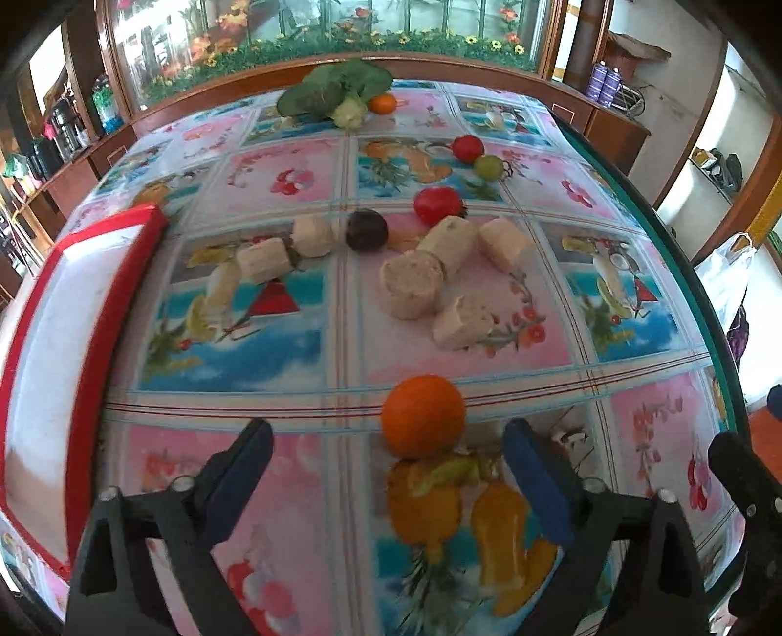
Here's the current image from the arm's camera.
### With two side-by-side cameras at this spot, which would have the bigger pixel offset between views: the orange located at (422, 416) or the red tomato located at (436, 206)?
The orange

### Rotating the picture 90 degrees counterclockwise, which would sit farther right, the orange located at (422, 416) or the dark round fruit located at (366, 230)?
The orange

